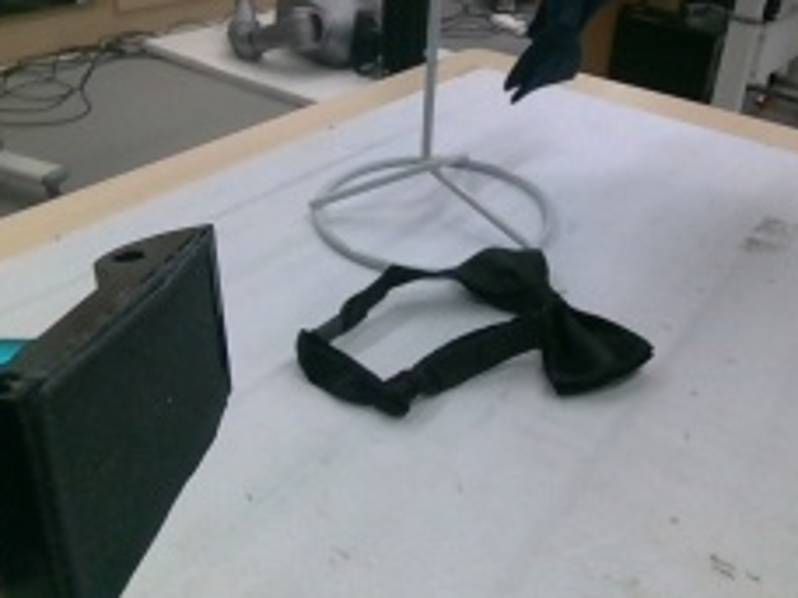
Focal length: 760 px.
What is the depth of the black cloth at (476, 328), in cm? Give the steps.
Actual span ≈ 12.6 cm
Endpoints: (297, 350), (589, 315)
Span in pixels = sqrt((589 - 297)^2 + (350 - 315)^2) = 294 px
Depth = focal length * actual span / span in pixels = 760 * 12.6 / 294 = 32.6 cm
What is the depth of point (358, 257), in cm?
38.6
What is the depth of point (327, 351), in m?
0.306
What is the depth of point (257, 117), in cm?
216.4
